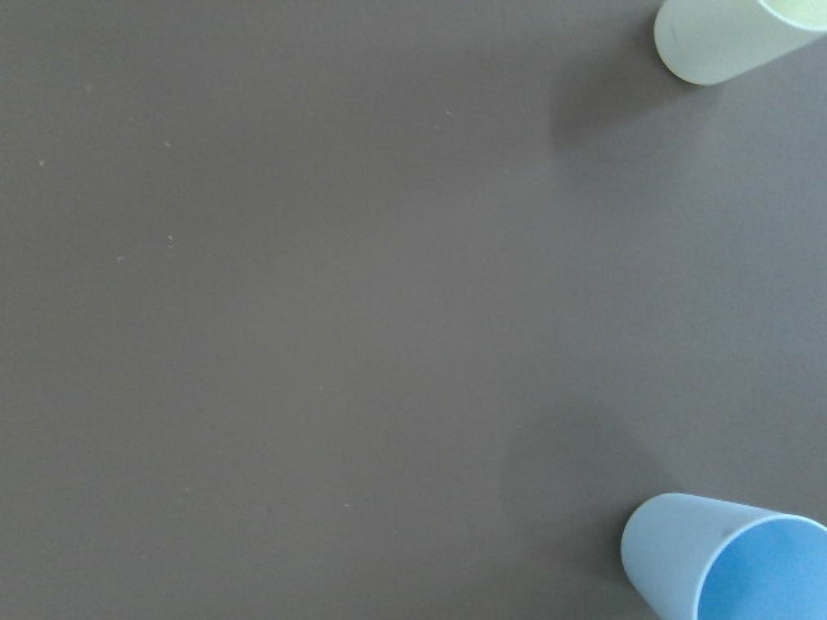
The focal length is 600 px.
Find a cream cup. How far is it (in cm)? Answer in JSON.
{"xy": [724, 40], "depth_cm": 29.2}
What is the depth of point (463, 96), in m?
0.319
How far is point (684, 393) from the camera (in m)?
0.325
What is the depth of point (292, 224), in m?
0.302
